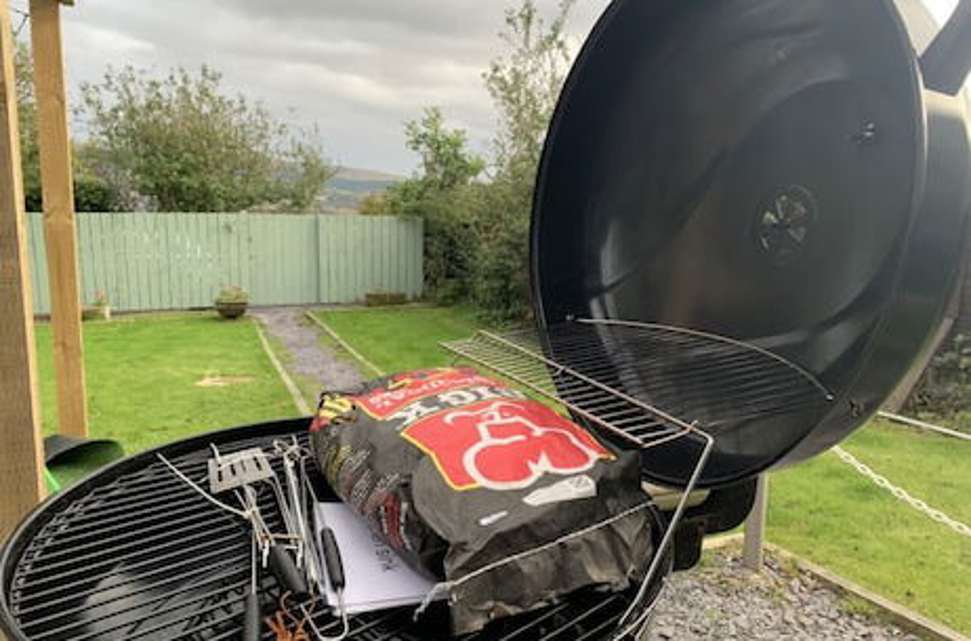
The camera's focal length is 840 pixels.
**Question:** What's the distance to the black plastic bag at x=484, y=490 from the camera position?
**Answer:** about 0.883 metres

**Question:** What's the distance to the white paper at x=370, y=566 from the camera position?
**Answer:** about 0.924 metres

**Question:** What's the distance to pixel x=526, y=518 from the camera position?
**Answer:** about 0.866 metres

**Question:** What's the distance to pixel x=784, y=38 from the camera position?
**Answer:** about 1.035 metres

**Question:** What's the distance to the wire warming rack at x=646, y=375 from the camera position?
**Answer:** about 1.118 metres

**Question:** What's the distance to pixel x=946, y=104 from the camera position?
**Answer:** about 0.863 metres

